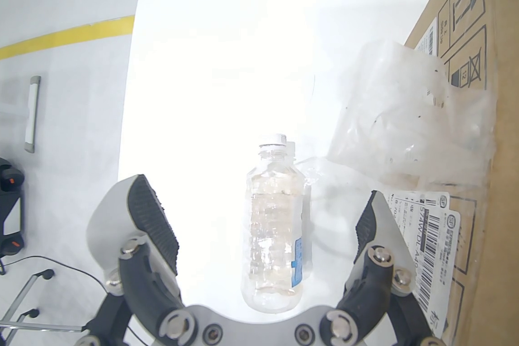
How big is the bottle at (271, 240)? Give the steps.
Real size: about 18.5 cm
Endpoints: (271, 312), (273, 135)
Apparent size = sqrt((273 - 271)^2 + (312 - 135)^2) = 177 px
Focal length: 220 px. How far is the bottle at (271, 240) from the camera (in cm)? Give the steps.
Depth = focal length * real size / apparent size = 220 * 18.5 / 177 = 23.0 cm
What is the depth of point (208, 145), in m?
0.29
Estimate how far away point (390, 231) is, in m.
0.10
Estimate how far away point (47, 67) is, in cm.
116.5
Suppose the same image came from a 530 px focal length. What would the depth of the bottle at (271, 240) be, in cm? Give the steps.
Depth = focal length * real size / apparent size = 530 * 18.5 / 177 = 55.4 cm
